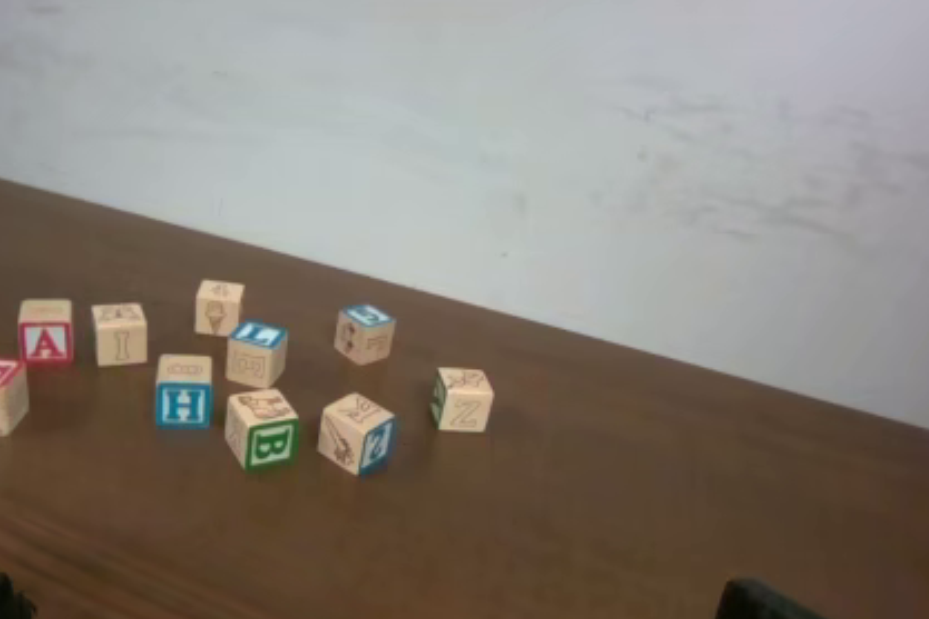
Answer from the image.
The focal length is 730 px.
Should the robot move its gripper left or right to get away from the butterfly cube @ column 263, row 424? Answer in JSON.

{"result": "right"}

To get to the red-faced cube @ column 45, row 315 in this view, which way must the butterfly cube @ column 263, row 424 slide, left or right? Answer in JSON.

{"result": "left"}

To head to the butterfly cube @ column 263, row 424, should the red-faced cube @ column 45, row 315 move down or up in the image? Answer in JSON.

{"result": "down"}

